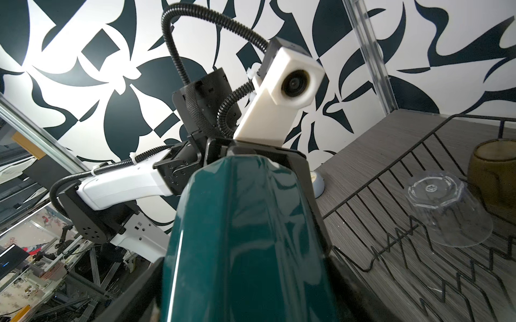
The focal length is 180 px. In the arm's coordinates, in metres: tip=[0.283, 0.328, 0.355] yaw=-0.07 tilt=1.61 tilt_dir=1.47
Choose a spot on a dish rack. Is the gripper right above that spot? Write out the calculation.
Dish rack: at (457, 284)
Going straight down, the gripper lands at: (244, 265)
Gap right in the picture ~ 0.156 m
Gap up in the picture ~ 0.104 m (measured parallel to the ground, though from here the point appears below the landing spot)
Picture right, in the arm's axes = (cos(yaw), sin(yaw)) = (cos(-0.07), sin(-0.07)) = (0.998, -0.070)
Picture up, in the arm's axes = (-sin(yaw), cos(yaw)) = (0.070, 0.998)
Move = gap right * picture right + gap up * picture up = 0.156 * (0.998, -0.070) + 0.104 * (0.070, 0.998) = (0.163, 0.093) m
New position = tip + move = (0.283, 0.328) + (0.163, 0.093) = (0.446, 0.421) m
Length of the move = sqrt(0.163**2 + 0.093**2) = 0.188 m
Lined up (within 0.02 m)? 0.188 >= 0.02, so no
